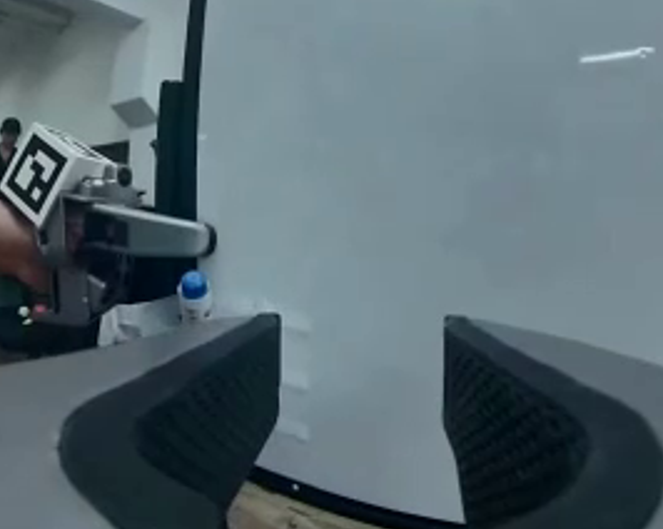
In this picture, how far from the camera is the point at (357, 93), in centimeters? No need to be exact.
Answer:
21 cm
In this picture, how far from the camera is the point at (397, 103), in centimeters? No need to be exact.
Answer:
21 cm
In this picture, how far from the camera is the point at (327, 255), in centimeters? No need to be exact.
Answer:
25 cm
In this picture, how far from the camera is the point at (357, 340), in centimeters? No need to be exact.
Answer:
25 cm
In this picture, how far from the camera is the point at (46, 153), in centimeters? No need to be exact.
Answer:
26 cm
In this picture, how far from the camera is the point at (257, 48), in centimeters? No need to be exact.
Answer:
24 cm
